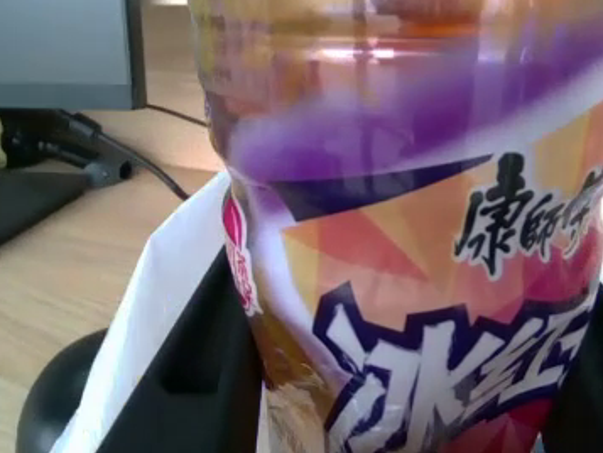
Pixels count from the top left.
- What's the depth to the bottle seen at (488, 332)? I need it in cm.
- About 6.7 centimeters.
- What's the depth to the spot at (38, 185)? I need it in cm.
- About 52.3 centimeters.
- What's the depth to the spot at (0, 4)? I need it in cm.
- About 37.6 centimeters.
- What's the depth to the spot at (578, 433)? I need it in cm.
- About 7.6 centimeters.
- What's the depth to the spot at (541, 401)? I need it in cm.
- About 7.9 centimeters.
